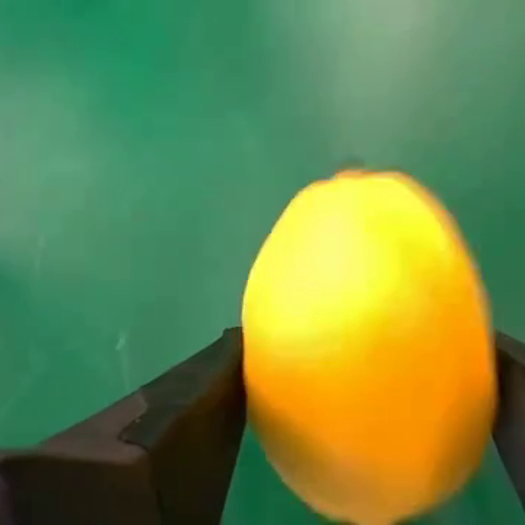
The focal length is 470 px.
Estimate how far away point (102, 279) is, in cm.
13.3
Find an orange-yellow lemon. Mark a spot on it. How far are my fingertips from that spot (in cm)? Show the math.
Where the fingertips would meet: pixel (365, 349), depth ~ 11.0 cm
Orange-yellow lemon: pixel (371, 371), depth ~ 8.0 cm
Forward = object depth - fingertip depth = 8.0 - 11.0 = -3.0 cm
Right of the fingertips ~ -0.2 cm
Down from the fingertips ~ -0.1 cm
Distance = sqrt(forward**2 + right**2 + down**2) = sqrt((-3.0)**2 + (-0.2)**2 + (-0.1)**2) = 3.0 cm
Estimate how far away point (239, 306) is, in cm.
13.0
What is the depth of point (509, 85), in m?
0.16
